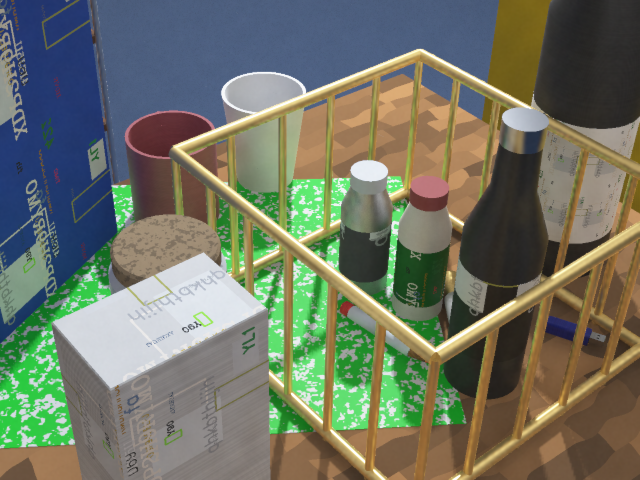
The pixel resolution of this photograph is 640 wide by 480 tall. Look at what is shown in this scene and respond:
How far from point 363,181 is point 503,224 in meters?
0.152

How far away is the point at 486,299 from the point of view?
69.6 centimetres

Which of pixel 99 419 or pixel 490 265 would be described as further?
pixel 490 265

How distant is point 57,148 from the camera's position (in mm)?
786

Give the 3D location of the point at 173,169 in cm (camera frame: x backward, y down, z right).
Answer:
(-74.1, -5.3, -11.0)

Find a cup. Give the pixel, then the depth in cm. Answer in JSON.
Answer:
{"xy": [264, 137], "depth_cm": 91.4}

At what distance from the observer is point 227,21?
9.302ft

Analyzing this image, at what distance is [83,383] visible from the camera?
0.545 metres

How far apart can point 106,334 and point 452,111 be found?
0.425m

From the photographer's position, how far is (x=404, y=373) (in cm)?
77.6

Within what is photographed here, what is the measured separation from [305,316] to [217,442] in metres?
0.241

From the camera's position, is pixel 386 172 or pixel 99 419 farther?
pixel 386 172

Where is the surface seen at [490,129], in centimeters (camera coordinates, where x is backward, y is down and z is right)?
(-83.0, -9.3, 14.3)

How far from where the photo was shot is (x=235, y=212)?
2.649 ft

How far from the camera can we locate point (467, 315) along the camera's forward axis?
0.715 metres

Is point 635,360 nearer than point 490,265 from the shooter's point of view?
No

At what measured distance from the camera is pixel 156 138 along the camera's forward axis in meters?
0.920

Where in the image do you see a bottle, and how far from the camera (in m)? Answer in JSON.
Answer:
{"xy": [366, 227], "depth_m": 0.801}

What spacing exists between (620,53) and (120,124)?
70.87 inches
